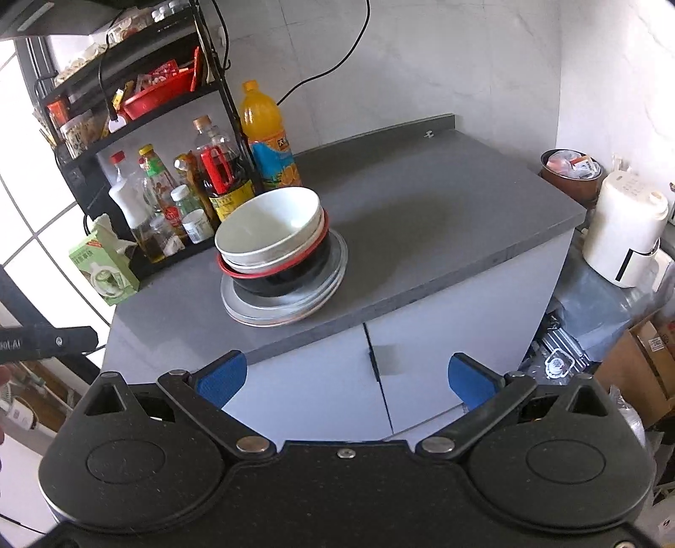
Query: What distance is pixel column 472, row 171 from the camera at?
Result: The distance between the lens and pixel column 472, row 171 is 0.649 m.
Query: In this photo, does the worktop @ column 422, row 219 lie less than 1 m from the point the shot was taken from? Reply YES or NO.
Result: YES
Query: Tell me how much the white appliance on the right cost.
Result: I can't tell its price from the photo.
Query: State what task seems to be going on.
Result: The gripper may be about to handle the stacked bowls and plates on the counter, though it isn't holding anything yet.
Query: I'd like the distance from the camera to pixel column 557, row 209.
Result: From the viewpoint of this photo, pixel column 557, row 209 is 0.507 m away.
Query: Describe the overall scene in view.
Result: A kitchen corner has a grey countertop over pale cabinets, with a black rack of bottles and other items on the left and a stack of bowls and plates near the middle. A white appliance and a cardboard box are on the right, and black gripper jaws with blue pads fill the bottom of the view.
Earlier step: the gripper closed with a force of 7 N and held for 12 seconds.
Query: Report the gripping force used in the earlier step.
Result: The gripping force was 7 N.
